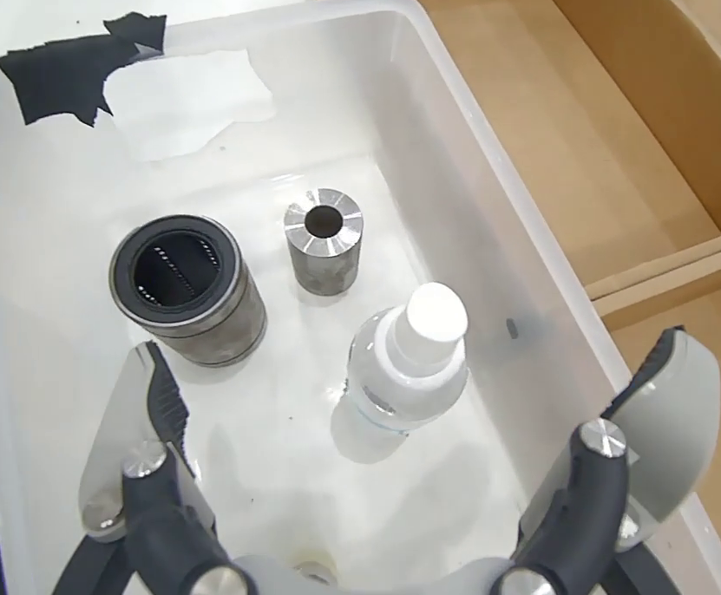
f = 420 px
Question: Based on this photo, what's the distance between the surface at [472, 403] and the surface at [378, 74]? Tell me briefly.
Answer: The distance is about 18.5 centimeters.

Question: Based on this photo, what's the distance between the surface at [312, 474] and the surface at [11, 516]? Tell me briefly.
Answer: The distance is about 11.9 centimeters.

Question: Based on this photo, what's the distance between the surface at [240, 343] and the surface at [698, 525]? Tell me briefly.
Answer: The distance is about 19.5 centimeters.

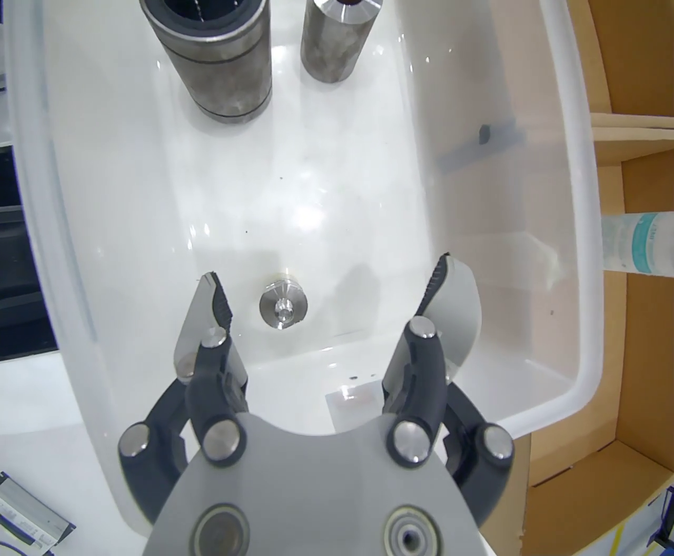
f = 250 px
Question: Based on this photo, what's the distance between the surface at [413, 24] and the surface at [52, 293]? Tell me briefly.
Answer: The distance is about 24.0 centimeters.

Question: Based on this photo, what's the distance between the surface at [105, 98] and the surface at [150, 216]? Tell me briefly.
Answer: The distance is about 6.7 centimeters.

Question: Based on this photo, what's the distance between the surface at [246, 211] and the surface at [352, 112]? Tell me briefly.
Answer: The distance is about 10.0 centimeters.

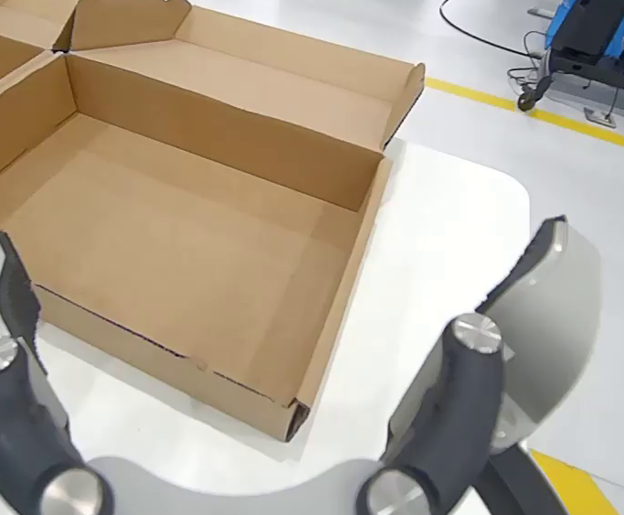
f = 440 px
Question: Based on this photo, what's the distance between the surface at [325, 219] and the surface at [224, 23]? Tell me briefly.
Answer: The distance is about 34.1 centimeters.

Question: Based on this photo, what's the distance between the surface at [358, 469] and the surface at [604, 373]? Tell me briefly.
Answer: The distance is about 121.8 centimeters.

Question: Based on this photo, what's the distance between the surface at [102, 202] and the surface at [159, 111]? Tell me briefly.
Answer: The distance is about 10.3 centimeters.

